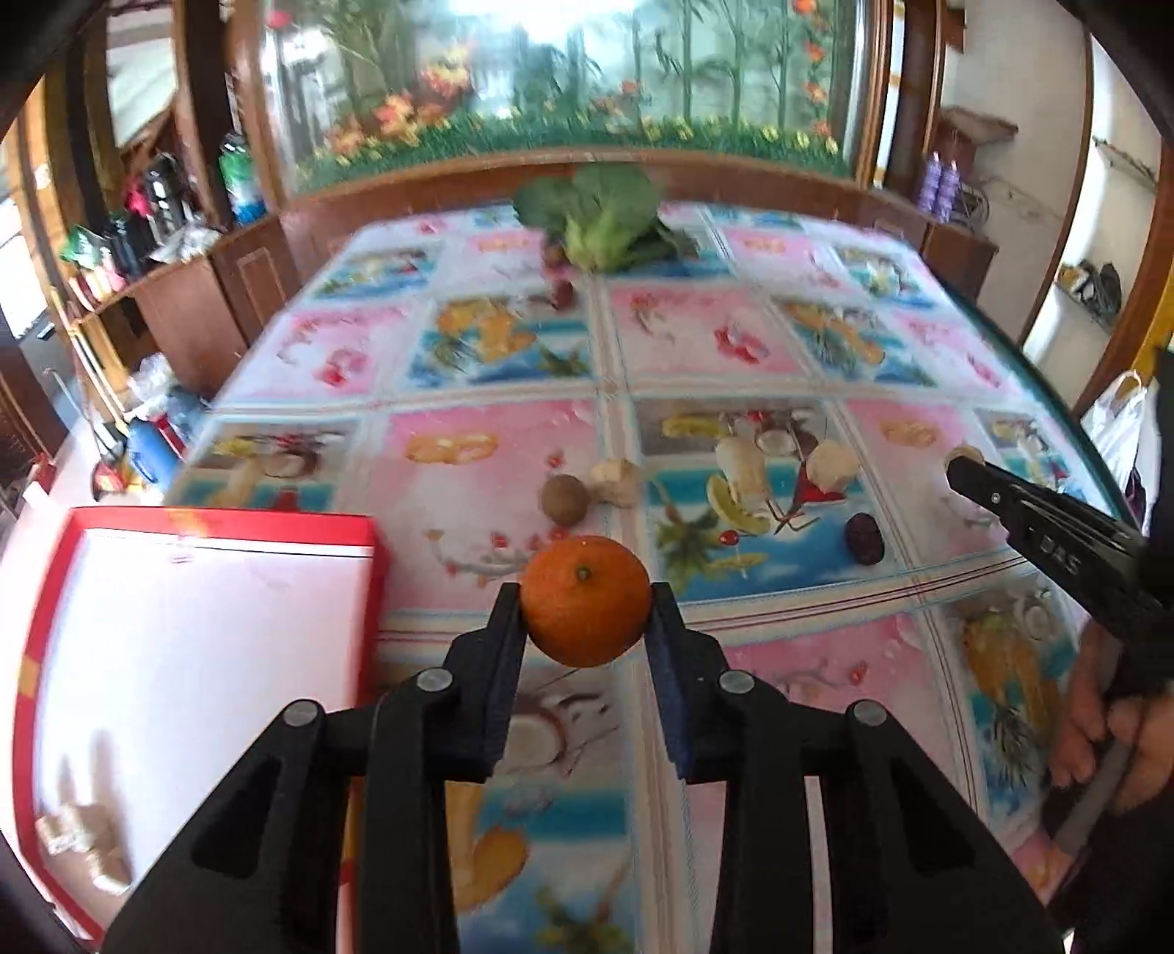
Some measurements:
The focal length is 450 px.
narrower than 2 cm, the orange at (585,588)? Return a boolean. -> False
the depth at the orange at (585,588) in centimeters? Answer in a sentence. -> It's roughly 9.9 cm from the lens.
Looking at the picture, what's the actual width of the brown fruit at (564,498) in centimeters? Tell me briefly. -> 2.3 cm wide.
